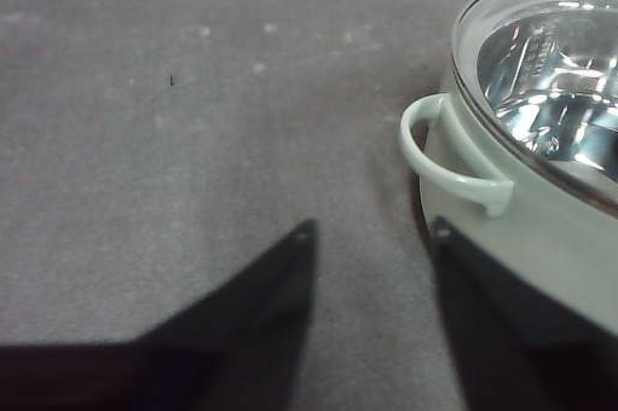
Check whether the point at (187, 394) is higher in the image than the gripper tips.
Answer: No.
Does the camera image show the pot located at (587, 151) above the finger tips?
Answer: Yes.
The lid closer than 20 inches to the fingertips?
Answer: yes
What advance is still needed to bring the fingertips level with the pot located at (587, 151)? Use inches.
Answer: That'd be 11.0 inches.
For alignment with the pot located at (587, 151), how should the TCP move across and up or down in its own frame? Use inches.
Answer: Go 6.5 inches to the right and 3.8 inches down.
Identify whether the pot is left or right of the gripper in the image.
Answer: My answer: right.
